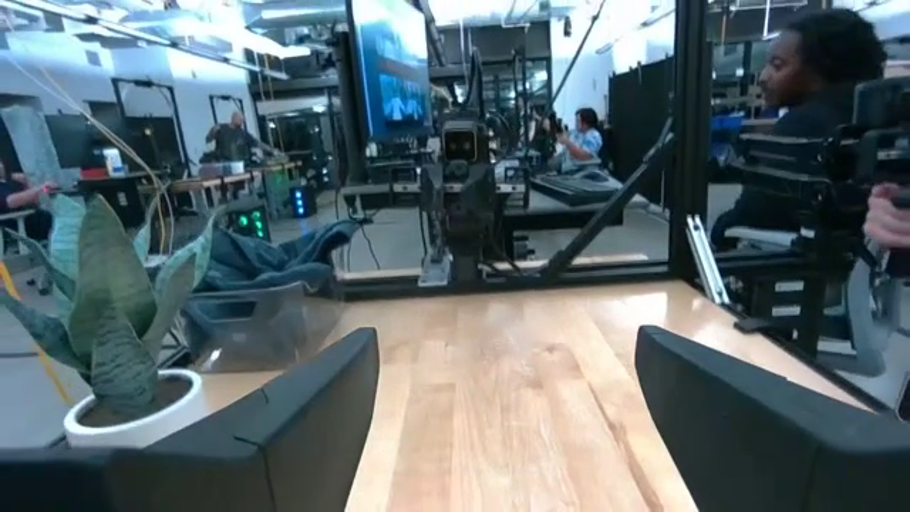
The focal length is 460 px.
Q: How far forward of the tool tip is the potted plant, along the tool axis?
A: 18.6cm.
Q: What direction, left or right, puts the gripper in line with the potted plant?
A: Left.
